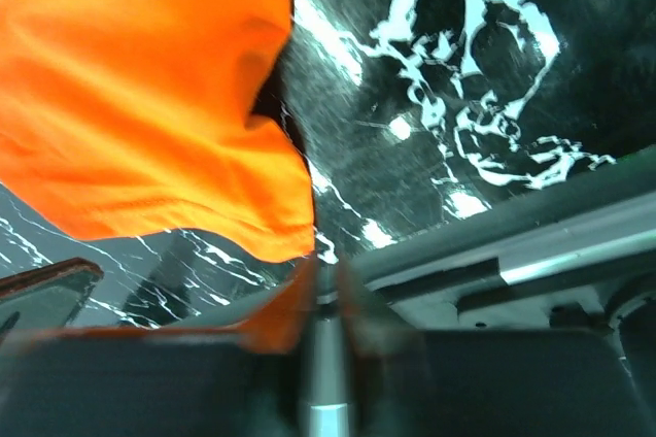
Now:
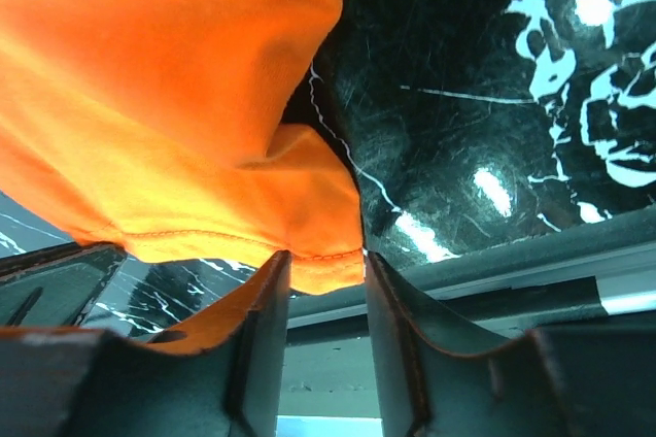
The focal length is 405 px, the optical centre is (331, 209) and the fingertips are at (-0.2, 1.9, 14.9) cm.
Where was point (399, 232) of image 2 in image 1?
[350, 224]
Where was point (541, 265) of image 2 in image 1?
[461, 251]
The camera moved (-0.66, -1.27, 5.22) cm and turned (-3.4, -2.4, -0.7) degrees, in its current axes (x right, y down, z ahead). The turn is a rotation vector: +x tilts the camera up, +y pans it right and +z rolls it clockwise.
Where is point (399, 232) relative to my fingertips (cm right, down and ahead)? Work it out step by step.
Same point in image 1: (350, 224)
Lens distortion: small
With the camera's turn undone = (350, 224) rotated by (3.4, 2.4, 0.7) degrees = (367, 200)
Parallax in x = 367 − 399 = -32 px
Pixels from centre = 367 − 331 = 36 px
Depth = (focal length × move right − pixels from centre × move ahead) / parallax = (405 × (-0.66) − 36 × 5.22) / (-32) = (-267.3 − 187.92) / (-32) = -455.22 / (-32) = 14.2 cm
Right of the camera = (x − centre x) × depth / focal length = (399 − 331) × 14.2 / 405 = 2.4 cm
Down from the camera = (y − centre y) × depth / focal length = (232 − 209) × 14.2 / 405 = 0.8 cm
Offset = (right, down, depth) − fingertips = (2.4, 0.8, 14.2) − (-0.2, 1.9, 14.9) = (2.6, -1.1, -0.7) cm
Between the fingers? maybe
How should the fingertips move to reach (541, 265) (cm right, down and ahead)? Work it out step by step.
Same point in image 1: (461, 251)
Lens distortion: small
With the camera's turn undone = (461, 251) rotated by (3.4, 2.4, 0.7) degrees = (479, 229)
Parallax in x = 479 − 541 = -62 px
Pixels from centre = 479 − 331 = 148 px
Depth = (focal length × move right − pixels from centre × move ahead) / parallax = (405 × (-0.66) − 148 × 5.22) / (-62) = (-267.3 − 772.56) / (-62) = -1039.86 / (-62) = 16.8 cm
Right of the camera = (x − centre x) × depth / focal length = (541 − 331) × 16.8 / 405 = 8.7 cm
Down from the camera = (y − centre y) × depth / focal length = (265 − 209) × 16.8 / 405 = 2.3 cm
Offset = (right, down, depth) − fingertips = (8.7, 2.3, 16.8) − (-0.2, 1.9, 14.9) = (8.9, 0.4, 1.9) cm
Between the fingers? no
